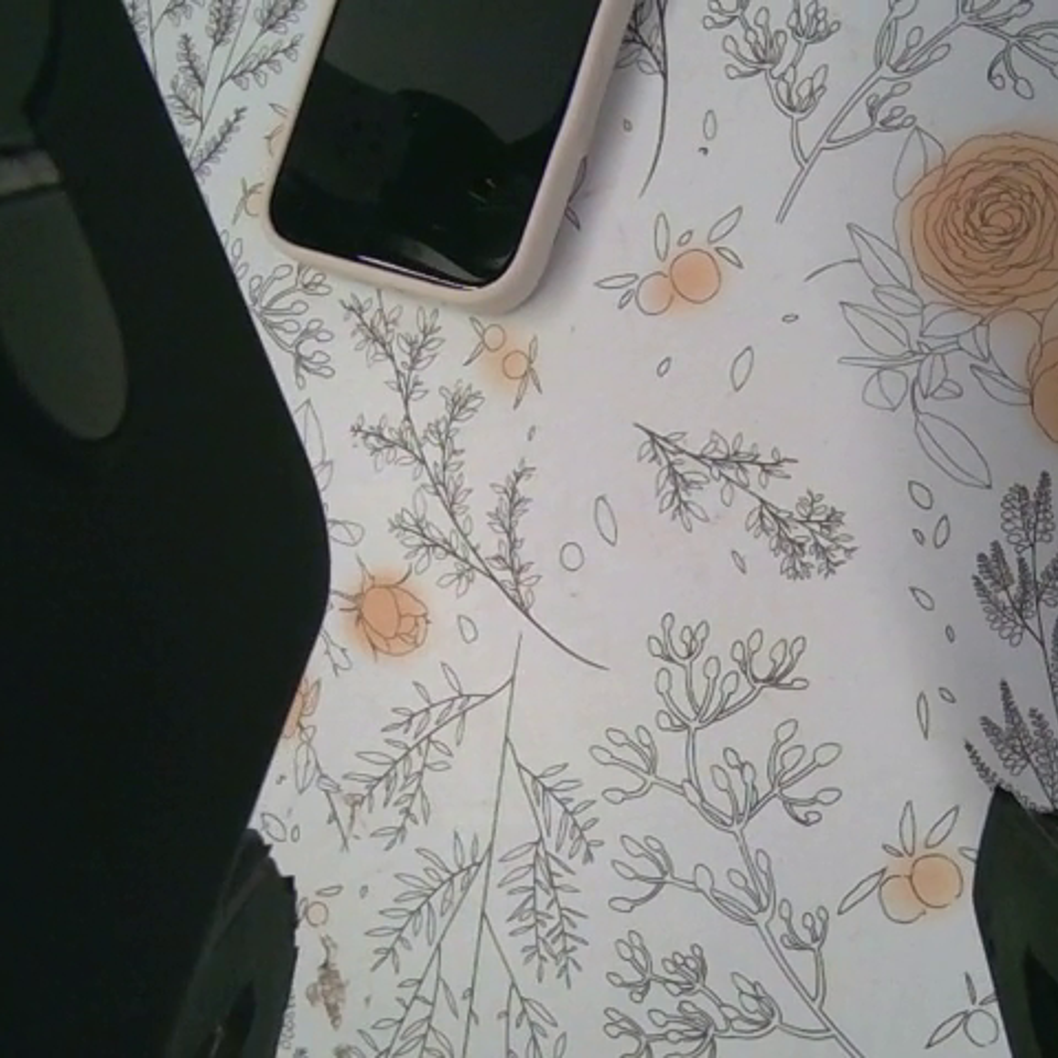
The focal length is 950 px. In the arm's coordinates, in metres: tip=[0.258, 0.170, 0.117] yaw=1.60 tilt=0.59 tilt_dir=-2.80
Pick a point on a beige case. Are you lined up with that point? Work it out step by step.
Beige case: at (490, 298)
Going straight down, the gripper lands at: (767, 756)
Offset right in the picture: about -0.060 m
Offset up in the picture: about 0.103 m
Picture right, in the arm's axes = (cos(yaw), sin(yaw)) = (cos(1.60), sin(1.60)) = (-0.029, 1.000)
Picture up, in the arm's axes = (-sin(yaw), cos(yaw)) = (-1.000, -0.029)
Move = offset right * picture right + offset up * picture up = -0.060 * (-0.029, 1.000) + 0.103 * (-1.000, -0.029) = (-0.101, -0.063) m
Goal = tip + move = (0.258, 0.170) + (-0.101, -0.063) = (0.157, 0.107) m
Length of the move = sqrt((-0.101)^2 + (-0.063)^2) = 0.119 m
Lined up (within 0.02 m)? 0.119 >= 0.02, so no
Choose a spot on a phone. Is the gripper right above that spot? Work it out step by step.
Phone: at (446, 111)
Going straight down, the gripper lands at: (767, 756)
Offset right in the picture: about -0.071 m
Offset up in the picture: about 0.148 m
Picture right, in the arm's axes = (cos(yaw), sin(yaw)) = (cos(1.60), sin(1.60)) = (-0.029, 1.000)
Picture up, in the arm's axes = (-sin(yaw), cos(yaw)) = (-1.000, -0.029)
Move = offset right * picture right + offset up * picture up = -0.071 * (-0.029, 1.000) + 0.148 * (-1.000, -0.029) = (-0.146, -0.075) m
Goal = tip + move = (0.258, 0.170) + (-0.146, -0.075) = (0.112, 0.095) m
Length of the move = sqrt((-0.146)^2 + (-0.075)^2) = 0.164 m
Lined up (within 0.02 m)? 0.164 >= 0.02, so no
